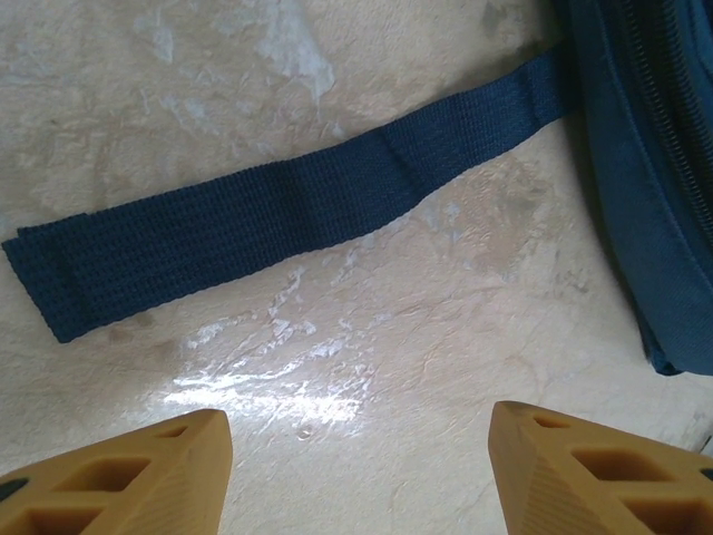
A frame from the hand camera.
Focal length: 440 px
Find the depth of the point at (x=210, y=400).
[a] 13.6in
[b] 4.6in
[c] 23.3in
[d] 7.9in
[b]
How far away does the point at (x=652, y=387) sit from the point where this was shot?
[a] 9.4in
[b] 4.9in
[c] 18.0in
[a]
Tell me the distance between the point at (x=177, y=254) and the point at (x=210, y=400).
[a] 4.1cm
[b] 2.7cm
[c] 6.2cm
[a]
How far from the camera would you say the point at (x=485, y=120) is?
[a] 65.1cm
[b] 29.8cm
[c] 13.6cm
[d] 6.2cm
[c]
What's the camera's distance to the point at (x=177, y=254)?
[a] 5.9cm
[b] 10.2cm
[b]
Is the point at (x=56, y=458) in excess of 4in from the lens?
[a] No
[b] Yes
[a]
